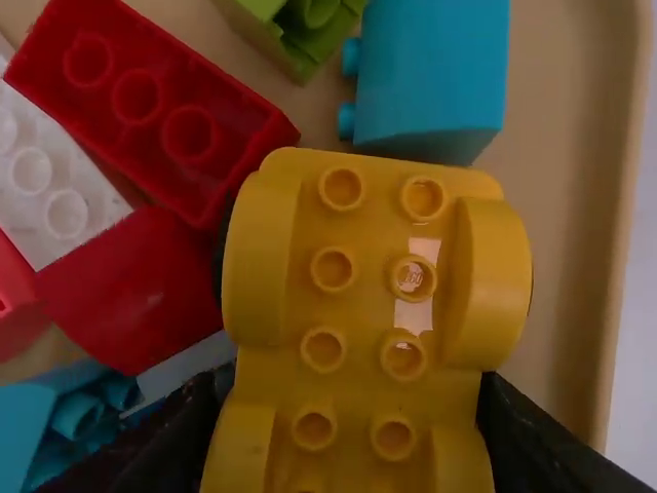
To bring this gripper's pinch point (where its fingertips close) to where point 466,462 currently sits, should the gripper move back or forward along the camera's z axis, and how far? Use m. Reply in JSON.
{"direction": "back", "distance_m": 0.025}

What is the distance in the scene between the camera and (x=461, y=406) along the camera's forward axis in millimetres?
73

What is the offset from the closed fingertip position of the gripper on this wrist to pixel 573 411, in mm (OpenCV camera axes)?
(57, 5, 1)

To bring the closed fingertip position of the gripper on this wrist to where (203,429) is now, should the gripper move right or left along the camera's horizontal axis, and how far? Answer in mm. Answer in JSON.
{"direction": "left", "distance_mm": 30}

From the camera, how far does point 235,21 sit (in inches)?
3.90

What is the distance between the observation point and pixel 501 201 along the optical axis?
7.5cm

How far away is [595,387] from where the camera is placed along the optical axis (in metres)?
0.09

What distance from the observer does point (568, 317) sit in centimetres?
9.7

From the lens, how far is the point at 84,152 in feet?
0.33

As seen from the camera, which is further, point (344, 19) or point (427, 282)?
point (344, 19)

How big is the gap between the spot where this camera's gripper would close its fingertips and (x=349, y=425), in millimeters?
22

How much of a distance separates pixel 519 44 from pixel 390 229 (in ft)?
0.22

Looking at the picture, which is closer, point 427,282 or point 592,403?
point 427,282

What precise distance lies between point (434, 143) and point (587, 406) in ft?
0.24

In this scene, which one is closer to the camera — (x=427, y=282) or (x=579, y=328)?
(x=427, y=282)

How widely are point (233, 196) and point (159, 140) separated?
0.02 metres

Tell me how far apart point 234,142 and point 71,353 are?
8.1 centimetres

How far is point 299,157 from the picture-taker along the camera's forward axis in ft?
0.25

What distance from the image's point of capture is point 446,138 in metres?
0.08

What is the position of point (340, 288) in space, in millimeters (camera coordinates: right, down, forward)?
(1, 7, 70)

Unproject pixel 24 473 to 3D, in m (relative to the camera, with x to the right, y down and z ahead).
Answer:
(-0.066, 0.047, 0.084)

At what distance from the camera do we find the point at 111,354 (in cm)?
8.8

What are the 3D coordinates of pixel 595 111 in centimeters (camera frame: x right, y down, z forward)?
(6.3, -3.4, 9.7)
